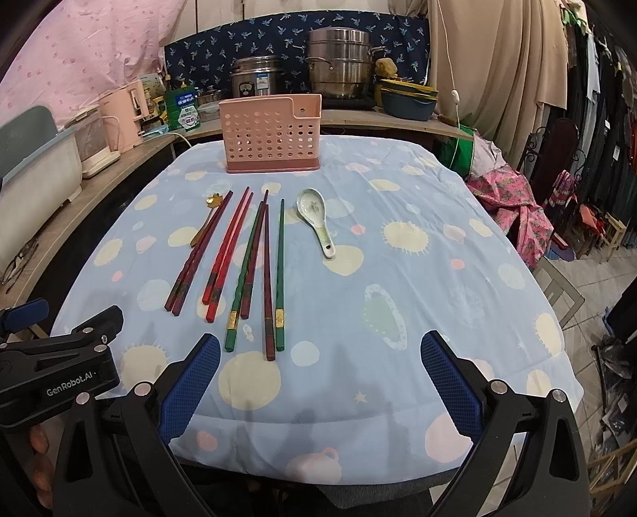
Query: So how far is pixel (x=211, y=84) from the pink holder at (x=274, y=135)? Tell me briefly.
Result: I'd say 1125 mm.
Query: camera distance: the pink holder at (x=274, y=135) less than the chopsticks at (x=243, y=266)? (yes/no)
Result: no
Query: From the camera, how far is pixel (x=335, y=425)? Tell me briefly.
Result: Approximately 153 mm.
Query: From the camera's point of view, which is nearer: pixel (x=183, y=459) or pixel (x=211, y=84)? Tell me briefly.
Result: Pixel (x=183, y=459) sits closer.
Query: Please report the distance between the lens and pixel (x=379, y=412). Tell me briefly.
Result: It's 159 mm away.
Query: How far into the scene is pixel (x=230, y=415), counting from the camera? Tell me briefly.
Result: I'd say 155 mm.
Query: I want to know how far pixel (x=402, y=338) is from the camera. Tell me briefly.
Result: Looks like 206 mm.
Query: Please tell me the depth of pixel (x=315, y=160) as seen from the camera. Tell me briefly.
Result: About 449 mm.
